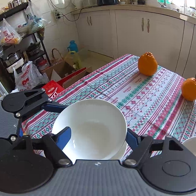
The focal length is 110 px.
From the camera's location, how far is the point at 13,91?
25.81 inches

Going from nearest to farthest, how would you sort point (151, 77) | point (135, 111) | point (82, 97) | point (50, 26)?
point (135, 111), point (82, 97), point (151, 77), point (50, 26)

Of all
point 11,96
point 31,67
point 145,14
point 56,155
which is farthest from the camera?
point 31,67

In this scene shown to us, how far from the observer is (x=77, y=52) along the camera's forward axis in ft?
5.401

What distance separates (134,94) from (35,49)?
4.662 feet

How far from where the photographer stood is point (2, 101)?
5.11 inches

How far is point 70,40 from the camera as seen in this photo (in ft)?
5.420

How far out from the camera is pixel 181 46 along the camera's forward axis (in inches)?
27.20

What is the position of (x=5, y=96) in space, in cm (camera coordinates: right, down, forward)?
(-15.2, -0.4, 13.9)

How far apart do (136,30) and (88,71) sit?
2.206 ft

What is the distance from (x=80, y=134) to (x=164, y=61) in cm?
109.8

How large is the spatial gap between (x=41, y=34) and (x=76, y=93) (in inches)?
45.69

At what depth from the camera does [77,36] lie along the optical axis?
168.3cm

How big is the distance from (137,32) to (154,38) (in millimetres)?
193

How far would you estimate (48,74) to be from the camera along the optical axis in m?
1.056

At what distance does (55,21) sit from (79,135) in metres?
1.779

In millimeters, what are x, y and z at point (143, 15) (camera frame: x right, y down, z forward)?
(423, -776, 773)

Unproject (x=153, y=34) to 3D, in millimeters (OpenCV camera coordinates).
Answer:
(517, -604, 841)

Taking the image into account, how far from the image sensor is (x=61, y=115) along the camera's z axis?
0.162 metres

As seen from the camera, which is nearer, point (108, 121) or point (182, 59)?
point (108, 121)

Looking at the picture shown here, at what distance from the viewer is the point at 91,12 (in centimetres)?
118.3

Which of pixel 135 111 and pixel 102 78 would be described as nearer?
pixel 135 111

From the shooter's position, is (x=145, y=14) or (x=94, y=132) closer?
(x=94, y=132)
